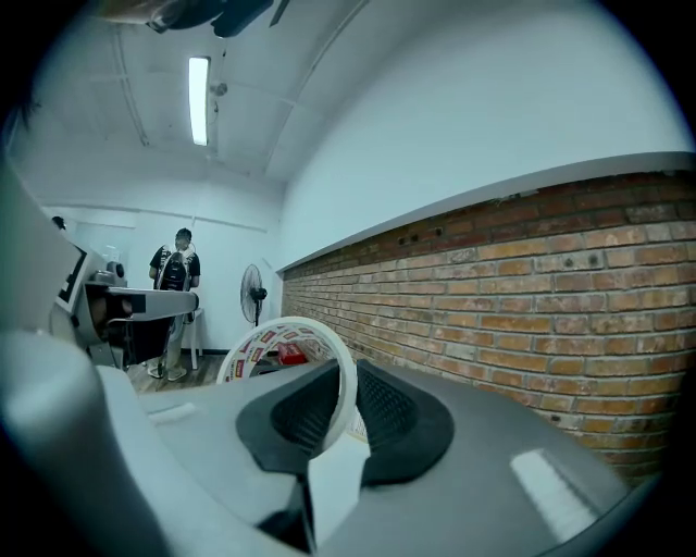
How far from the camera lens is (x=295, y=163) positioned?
2551mm

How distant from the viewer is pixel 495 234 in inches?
18.36

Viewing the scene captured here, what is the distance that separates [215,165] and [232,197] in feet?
2.675

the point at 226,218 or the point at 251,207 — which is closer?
the point at 226,218

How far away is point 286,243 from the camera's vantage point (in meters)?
2.387

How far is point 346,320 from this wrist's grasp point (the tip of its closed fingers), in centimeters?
109.3

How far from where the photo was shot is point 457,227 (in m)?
0.590

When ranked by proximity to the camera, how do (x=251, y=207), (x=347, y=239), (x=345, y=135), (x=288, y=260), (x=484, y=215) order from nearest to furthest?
(x=484, y=215) < (x=347, y=239) < (x=345, y=135) < (x=288, y=260) < (x=251, y=207)

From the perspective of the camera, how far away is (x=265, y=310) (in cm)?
296.6

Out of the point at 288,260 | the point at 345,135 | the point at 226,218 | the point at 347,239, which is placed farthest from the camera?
the point at 226,218

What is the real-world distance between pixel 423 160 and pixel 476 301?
61.0 centimetres

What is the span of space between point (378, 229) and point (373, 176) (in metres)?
0.315

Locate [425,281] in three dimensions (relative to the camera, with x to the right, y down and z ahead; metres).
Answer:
(0.354, 0.017, 0.694)

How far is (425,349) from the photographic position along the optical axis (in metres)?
0.641

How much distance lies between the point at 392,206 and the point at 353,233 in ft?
0.959

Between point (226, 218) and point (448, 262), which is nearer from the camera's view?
point (448, 262)

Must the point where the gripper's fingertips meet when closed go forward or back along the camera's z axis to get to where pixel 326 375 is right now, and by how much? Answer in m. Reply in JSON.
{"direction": "back", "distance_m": 0.019}

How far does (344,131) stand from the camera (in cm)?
122.9

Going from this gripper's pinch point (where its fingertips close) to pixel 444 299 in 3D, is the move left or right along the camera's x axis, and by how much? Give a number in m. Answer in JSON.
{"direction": "right", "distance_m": 0.405}

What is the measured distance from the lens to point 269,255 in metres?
3.076

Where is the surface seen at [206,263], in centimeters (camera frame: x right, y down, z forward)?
(-248.2, -24.1, 237.0)

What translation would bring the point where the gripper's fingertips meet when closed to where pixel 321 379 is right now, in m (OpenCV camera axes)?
(-0.007, 0.003, -0.024)

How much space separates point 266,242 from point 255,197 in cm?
97.1

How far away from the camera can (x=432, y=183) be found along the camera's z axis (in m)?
0.542

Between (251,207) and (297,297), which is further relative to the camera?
(251,207)

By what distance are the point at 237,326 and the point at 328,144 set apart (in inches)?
125.63

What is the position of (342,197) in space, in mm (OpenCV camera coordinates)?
(-35, -574, 1107)
